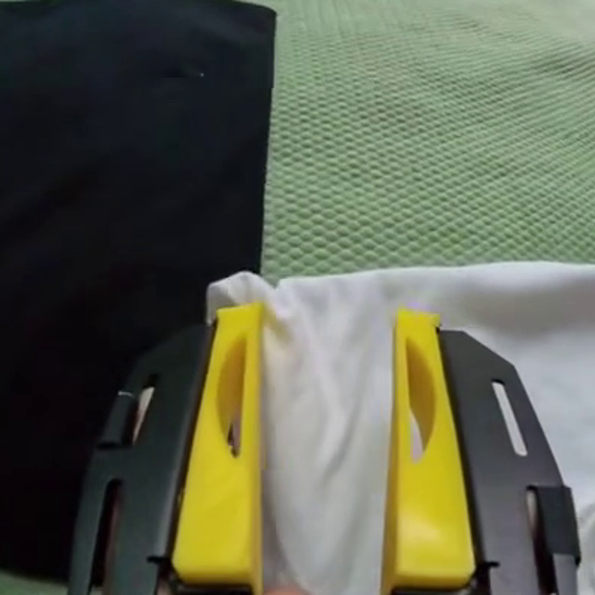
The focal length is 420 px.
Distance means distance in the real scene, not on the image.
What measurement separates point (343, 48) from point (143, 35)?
6.92 inches

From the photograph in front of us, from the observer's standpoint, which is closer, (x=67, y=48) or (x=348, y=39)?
(x=67, y=48)

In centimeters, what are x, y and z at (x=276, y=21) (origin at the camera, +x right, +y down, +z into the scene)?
(-2.4, -26.7, 36.1)

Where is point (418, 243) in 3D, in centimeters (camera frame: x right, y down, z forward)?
(8.2, -3.8, 28.0)

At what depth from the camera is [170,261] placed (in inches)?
9.05

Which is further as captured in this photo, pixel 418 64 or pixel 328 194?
pixel 418 64

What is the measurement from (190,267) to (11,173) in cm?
13.4

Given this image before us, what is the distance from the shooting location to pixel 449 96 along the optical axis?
344 mm

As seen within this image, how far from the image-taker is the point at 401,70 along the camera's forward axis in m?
0.349

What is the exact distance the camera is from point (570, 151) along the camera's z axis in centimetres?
33.3

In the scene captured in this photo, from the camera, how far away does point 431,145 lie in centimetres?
31.9

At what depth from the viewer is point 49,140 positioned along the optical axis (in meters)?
0.238

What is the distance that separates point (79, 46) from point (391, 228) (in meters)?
0.282

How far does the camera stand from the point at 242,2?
0.365 meters

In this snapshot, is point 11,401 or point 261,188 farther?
point 261,188

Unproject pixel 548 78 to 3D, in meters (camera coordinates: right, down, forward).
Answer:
(0.263, -0.244, 0.371)

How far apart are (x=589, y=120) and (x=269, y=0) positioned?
359 mm

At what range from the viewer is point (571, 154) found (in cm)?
33.2

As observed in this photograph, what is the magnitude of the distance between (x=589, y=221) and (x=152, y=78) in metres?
0.366

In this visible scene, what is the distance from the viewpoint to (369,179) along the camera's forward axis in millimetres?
297

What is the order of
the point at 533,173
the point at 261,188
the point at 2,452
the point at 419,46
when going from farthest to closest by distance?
the point at 419,46 → the point at 533,173 → the point at 261,188 → the point at 2,452

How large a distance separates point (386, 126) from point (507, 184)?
0.358 feet

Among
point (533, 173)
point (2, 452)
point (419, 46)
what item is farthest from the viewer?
point (419, 46)
